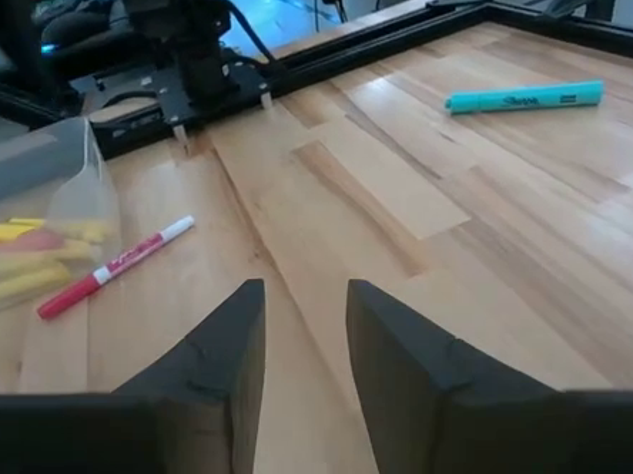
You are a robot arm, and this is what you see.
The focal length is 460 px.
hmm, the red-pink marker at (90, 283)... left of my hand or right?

left

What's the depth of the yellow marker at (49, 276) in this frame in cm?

36.6 cm

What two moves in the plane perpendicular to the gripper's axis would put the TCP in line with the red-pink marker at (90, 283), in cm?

14.4 cm to the left; 11.3 cm down

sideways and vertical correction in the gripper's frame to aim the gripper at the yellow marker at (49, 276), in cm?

18.3 cm to the left; 11.5 cm down

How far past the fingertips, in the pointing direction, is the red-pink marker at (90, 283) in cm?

21.5 cm

